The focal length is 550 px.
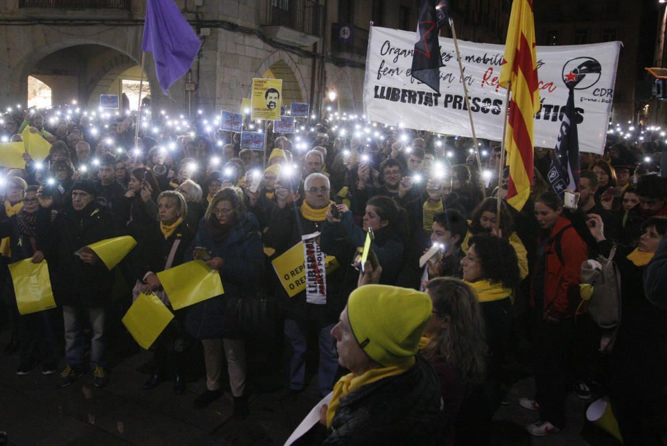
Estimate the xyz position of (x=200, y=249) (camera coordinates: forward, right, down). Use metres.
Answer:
(4.18, -1.02, 0.20)

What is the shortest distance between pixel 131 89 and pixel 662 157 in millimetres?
26563

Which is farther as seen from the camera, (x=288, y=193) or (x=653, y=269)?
(x=288, y=193)

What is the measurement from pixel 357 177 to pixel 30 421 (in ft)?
15.8

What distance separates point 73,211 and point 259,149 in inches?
140

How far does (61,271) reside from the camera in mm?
4629

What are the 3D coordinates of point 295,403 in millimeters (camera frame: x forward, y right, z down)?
(4426, -311, 1463)

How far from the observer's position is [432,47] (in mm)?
5027

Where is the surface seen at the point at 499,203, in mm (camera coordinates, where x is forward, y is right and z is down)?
(3830, 1166, -136)

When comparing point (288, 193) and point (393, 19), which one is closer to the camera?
point (288, 193)

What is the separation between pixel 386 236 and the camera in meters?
4.08

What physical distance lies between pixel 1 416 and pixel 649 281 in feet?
14.3

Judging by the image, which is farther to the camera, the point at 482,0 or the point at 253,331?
the point at 482,0

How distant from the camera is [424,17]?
497 cm

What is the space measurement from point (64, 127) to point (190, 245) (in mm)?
7506

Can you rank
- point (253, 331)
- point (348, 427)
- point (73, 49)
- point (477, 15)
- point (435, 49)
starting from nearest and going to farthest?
point (348, 427), point (253, 331), point (435, 49), point (73, 49), point (477, 15)

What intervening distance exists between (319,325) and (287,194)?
3.89 ft

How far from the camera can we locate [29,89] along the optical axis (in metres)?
24.3

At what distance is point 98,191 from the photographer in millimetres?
5488

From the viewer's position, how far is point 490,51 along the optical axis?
6.78 m

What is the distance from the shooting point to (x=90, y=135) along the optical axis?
1123 centimetres

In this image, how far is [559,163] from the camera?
4.61m

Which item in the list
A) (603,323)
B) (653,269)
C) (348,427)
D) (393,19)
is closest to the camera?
(348,427)
